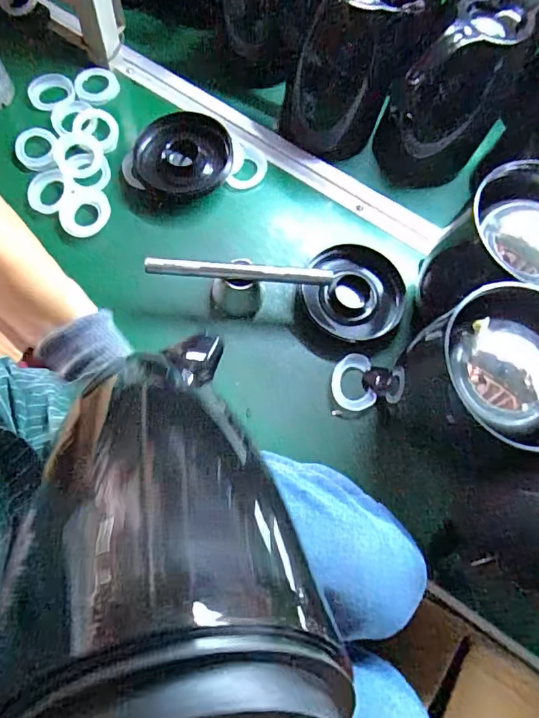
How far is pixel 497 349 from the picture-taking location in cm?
41.3

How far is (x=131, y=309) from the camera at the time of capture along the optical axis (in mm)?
536

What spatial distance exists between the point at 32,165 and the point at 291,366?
41.5 centimetres

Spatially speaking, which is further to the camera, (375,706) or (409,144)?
(409,144)

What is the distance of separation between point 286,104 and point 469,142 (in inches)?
9.56

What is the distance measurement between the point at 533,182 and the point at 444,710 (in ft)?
1.54

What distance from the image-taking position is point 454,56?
49.8 centimetres

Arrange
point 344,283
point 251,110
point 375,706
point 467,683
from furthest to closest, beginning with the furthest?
point 251,110, point 344,283, point 467,683, point 375,706

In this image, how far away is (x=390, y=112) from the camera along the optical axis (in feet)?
1.89

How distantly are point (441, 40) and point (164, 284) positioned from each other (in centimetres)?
37.5

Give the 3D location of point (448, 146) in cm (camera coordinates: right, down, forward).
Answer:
(22.6, -27.5, 61.6)

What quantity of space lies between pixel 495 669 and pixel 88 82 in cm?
82.1

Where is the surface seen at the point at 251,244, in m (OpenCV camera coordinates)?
(-0.024, -0.144, 0.589)

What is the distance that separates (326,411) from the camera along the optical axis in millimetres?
548

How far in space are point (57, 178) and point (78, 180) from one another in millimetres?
26

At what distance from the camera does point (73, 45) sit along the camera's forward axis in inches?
25.78

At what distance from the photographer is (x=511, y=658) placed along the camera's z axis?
1.608 feet

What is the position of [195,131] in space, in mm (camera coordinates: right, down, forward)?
(-93, -285, 577)

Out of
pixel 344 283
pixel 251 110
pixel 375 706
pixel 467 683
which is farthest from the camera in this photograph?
pixel 251 110

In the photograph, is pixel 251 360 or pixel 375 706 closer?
pixel 375 706

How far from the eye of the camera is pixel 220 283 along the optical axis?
1.725ft

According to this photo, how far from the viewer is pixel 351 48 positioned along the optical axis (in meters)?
0.54
